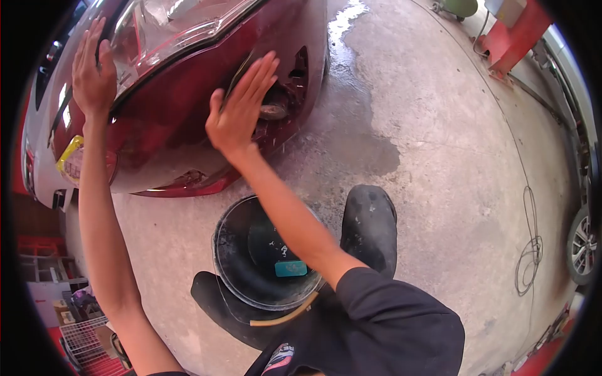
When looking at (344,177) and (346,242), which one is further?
(344,177)

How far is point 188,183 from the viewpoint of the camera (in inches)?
24.06

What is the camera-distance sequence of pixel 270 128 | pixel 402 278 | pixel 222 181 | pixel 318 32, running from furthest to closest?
pixel 402 278 > pixel 222 181 > pixel 270 128 > pixel 318 32

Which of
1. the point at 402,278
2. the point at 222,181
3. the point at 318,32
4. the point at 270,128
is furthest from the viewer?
the point at 402,278

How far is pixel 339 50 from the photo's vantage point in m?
0.87

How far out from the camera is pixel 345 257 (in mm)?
300

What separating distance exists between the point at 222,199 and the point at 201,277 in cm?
42.8

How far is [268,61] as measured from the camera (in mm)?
255

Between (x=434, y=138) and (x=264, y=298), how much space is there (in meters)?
0.96

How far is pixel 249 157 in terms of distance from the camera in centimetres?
33.8

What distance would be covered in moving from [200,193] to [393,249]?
2.185 feet

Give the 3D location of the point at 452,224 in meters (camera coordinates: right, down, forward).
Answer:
(0.666, 0.150, 0.687)

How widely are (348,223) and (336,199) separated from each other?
0.29 metres

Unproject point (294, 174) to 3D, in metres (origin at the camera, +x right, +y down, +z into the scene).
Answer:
(-0.052, -0.075, 0.824)

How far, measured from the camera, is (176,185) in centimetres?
63.2

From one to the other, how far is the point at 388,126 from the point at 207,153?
2.432 feet

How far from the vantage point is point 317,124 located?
83.8 cm

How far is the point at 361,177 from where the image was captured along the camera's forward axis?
30.57 inches

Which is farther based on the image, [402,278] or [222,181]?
[402,278]

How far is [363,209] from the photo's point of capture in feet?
1.51

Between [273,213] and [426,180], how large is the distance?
2.320ft

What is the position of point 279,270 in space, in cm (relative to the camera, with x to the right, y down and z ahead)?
(-9.3, 27.1, 62.4)

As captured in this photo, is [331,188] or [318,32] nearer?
[318,32]
